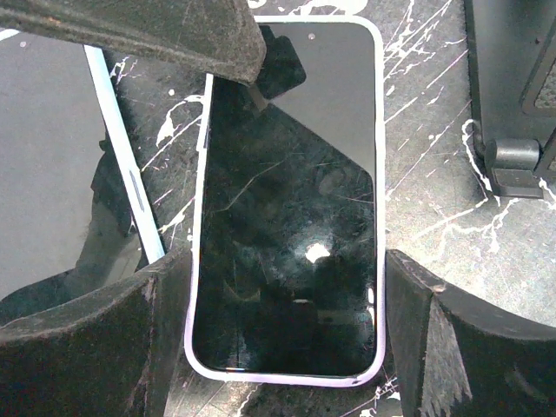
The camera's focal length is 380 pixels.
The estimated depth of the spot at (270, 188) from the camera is sixteen centimetres.
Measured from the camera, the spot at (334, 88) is sixteen centimetres away.
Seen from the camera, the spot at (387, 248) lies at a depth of fifteen centimetres.
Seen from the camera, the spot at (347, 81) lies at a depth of sixteen centimetres.
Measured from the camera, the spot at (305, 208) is fifteen centimetres away.
